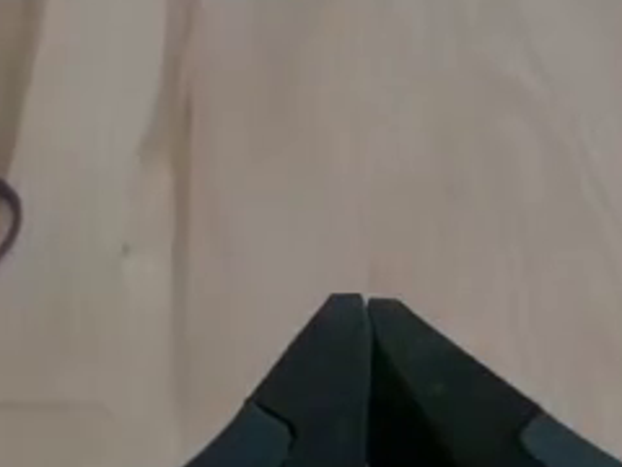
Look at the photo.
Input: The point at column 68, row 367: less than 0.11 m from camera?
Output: nope
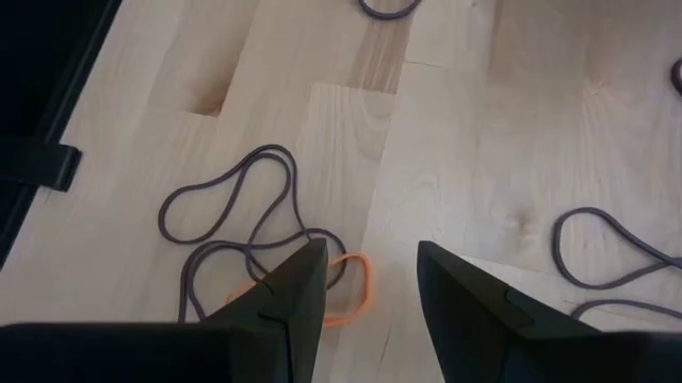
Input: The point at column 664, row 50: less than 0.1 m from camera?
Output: nope
